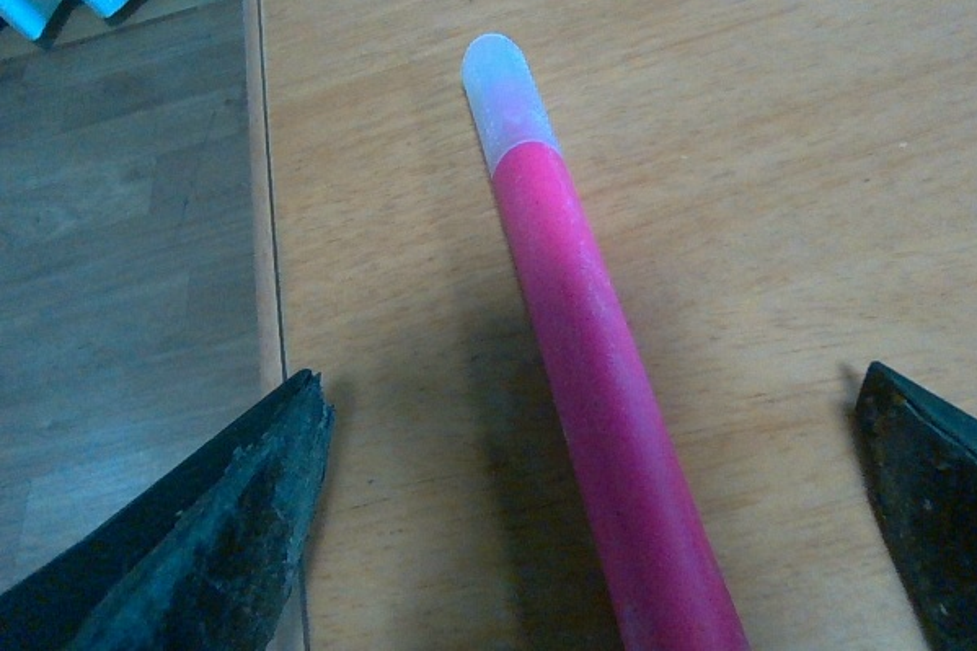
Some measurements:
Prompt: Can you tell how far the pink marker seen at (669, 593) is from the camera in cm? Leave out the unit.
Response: 8.3

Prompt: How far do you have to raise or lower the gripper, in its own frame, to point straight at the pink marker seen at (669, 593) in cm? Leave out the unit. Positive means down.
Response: +1.1

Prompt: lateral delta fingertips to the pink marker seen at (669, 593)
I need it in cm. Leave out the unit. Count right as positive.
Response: +0.9

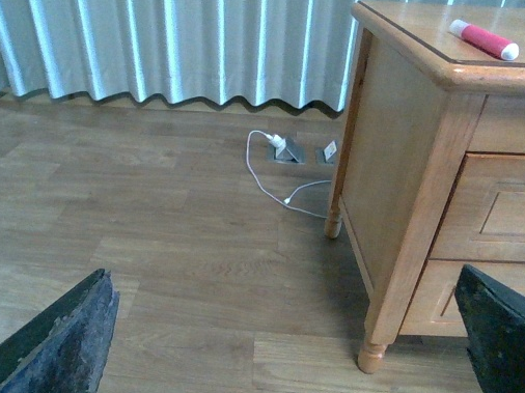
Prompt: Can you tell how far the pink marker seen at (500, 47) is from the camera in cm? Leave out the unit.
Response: 38.9

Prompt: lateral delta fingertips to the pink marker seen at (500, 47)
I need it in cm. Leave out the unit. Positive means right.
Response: +23.7

